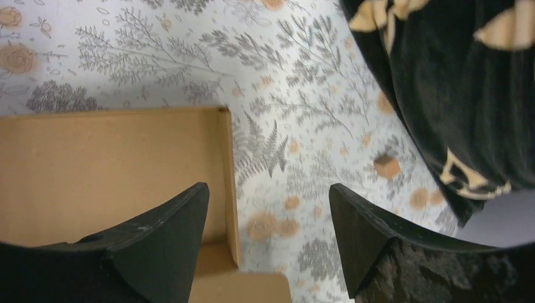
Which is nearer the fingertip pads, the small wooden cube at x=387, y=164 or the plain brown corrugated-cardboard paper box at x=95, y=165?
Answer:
plain brown corrugated-cardboard paper box
